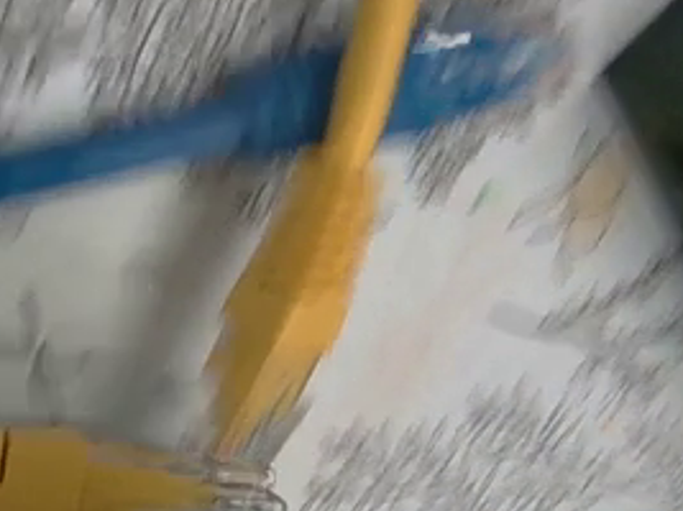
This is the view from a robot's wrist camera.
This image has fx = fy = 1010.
[request] Depth to the point at (566, 389), please.
[reply] 180 millimeters
[request] Roughly how far is the point at (113, 496) from the point at (152, 139) in the actual scene?
[reply] 40 millimeters
[request] What's nearer the camera in this picture, the point at (344, 129) or the point at (164, 379)?
[reply] The point at (344, 129)
[request] Which of the point at (113, 496) and the point at (443, 289) is at the front, depth-wise?
[reply] The point at (113, 496)
[request] The point at (152, 139) is how far from the camera?
[reply] 114 millimeters
[request] Compute the depth of the point at (487, 57) in camera coordinates.
[reply] 134 millimeters
